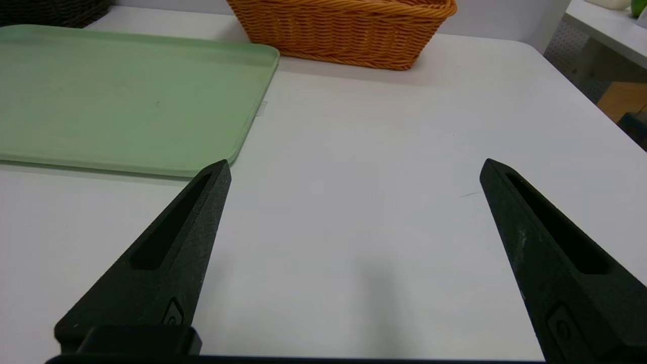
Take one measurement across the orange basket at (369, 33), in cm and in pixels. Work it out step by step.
Physical span: about 23.9 cm
Opposite edges: (247, 34), (433, 34)
Span in pixels = 433 - 247 = 186 px
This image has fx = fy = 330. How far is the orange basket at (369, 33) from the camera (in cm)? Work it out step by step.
Depth = focal length * physical span / span in pixels = 330 * 23.9 / 186 = 42.4 cm
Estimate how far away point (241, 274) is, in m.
0.20
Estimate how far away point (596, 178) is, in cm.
29.4
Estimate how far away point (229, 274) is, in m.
0.20
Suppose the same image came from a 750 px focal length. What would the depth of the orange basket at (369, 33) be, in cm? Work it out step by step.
Depth = focal length * physical span / span in pixels = 750 * 23.9 / 186 = 96.4 cm
